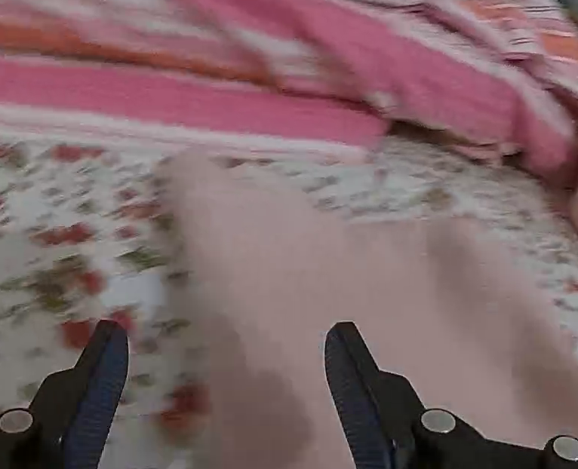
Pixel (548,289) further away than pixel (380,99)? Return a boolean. False
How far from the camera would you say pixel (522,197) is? 516 mm
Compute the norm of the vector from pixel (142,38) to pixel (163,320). 264 mm
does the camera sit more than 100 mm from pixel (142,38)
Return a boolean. True
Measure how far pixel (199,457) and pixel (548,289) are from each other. 344 mm
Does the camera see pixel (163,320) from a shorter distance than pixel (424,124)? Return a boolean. True
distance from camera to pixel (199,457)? 182 mm
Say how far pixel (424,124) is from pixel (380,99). 65 mm
